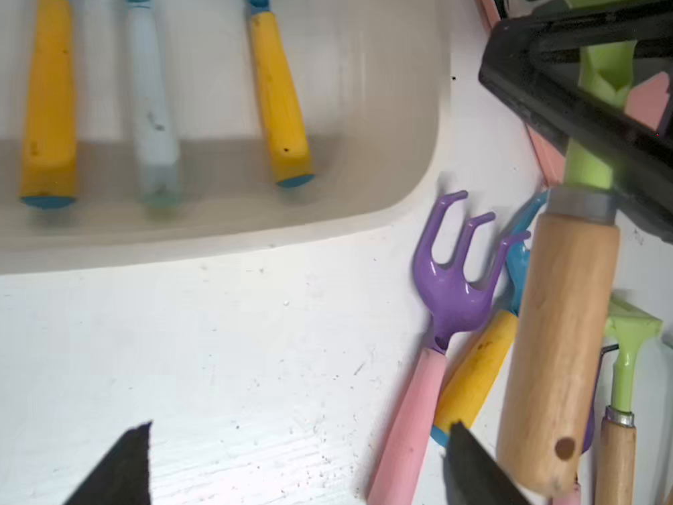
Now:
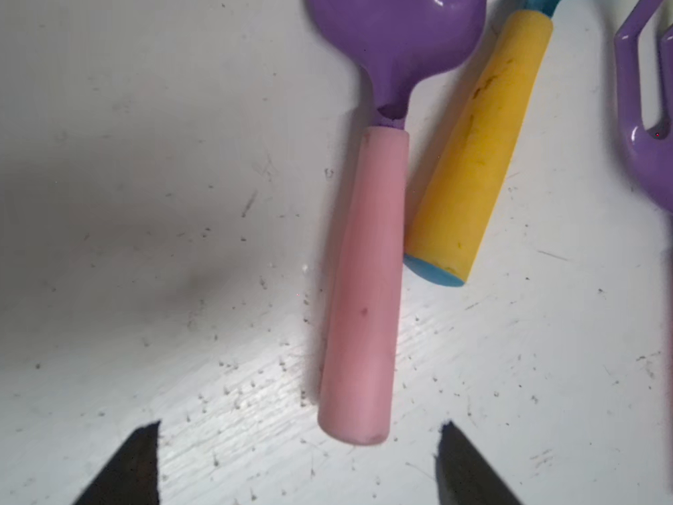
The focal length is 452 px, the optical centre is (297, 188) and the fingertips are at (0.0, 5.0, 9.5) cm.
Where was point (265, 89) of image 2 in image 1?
[382, 309]
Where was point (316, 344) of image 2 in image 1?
[370, 461]
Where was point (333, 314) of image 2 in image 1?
[388, 447]
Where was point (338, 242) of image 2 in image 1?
[399, 405]
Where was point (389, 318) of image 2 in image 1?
[420, 457]
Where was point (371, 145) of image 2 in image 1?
[427, 357]
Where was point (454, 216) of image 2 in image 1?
[459, 410]
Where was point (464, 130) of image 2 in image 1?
[471, 366]
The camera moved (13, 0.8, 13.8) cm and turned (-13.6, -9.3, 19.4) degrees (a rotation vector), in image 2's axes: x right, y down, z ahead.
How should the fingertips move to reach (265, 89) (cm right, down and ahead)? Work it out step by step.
Match in image 1: (382, 309)
Lens distortion: small
Without the rotation = (382, 309) rotated by (13.6, 9.3, -19.4) degrees = (475, 156)
Shift in x = 475 - 265 = 210 px
Pixels from centre = 475 - 297 = 178 px
Depth = (focal length * move right - pixels from centre * move ahead) / shift = (452 * 13 - 178 * 13.8) / 210 = (5876 - 2456.4) / 210 = 3419.6 / 210 = 16.3 cm
Right of the camera ≈ -1.2 cm
Down from the camera ≈ -3.3 cm
Offset = (right, down, depth) - fingertips = (-1.2, -3.3, 16.3) - (0.0, 5.0, 9.5) = (-1.2, -8.3, 6.8) cm
If I closed now, would that point be between the fingertips? no
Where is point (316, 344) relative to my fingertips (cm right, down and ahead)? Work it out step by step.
Match in image 1: (370, 461)
Lens distortion: small
Without the rotation = (370, 461) rotated by (13.6, 9.3, -19.4) degrees = (502, 294)
Shift in x = 502 - 316 = 186 px
Pixels from centre = 502 - 297 = 205 px
Depth = (focal length * move right - pixels from centre * move ahead) / shift = (452 * 13 - 205 * 13.8) / 186 = (5876 - 2829) / 186 = 3047 / 186 = 16.4 cm
Right of the camera ≈ 0.7 cm
Down from the camera ≈ 5.3 cm
Offset = (right, down, depth) - fingertips = (0.7, 5.3, 16.4) - (0.0, 5.0, 9.5) = (0.7, 0.3, 6.9) cm
If I closed now, would that point be between the fingertips? no
